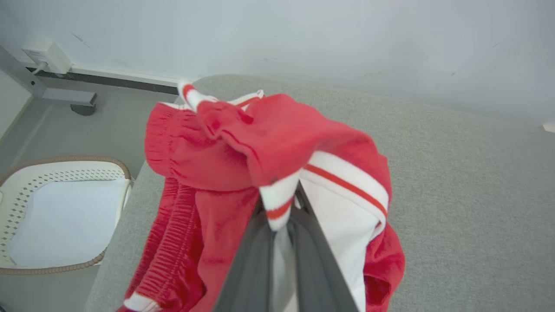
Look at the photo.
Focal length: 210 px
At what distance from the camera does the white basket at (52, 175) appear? That's 470 millimetres.
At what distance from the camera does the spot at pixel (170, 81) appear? That's 644 millimetres.
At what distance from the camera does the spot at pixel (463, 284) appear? That's 194 millimetres.
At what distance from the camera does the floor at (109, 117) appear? That's 658 millimetres.
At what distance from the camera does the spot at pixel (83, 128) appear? That's 635 millimetres.
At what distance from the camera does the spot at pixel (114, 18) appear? That's 463 millimetres.
